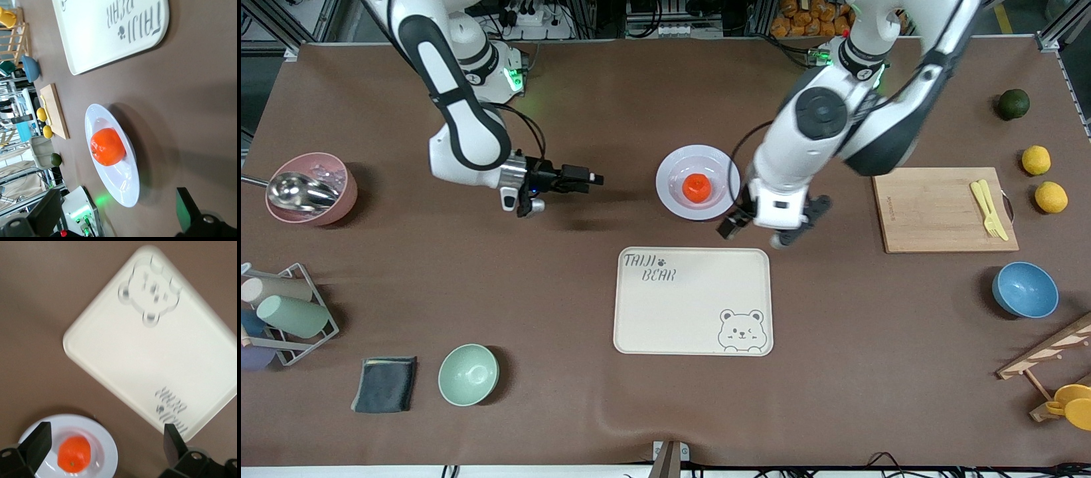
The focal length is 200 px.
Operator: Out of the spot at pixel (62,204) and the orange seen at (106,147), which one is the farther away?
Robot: the spot at pixel (62,204)
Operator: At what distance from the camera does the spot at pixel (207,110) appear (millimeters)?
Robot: 203 mm
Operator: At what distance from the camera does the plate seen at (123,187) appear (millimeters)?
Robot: 407 mm
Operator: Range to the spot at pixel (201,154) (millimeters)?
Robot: 227 mm
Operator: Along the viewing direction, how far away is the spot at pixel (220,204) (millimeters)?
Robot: 222 mm
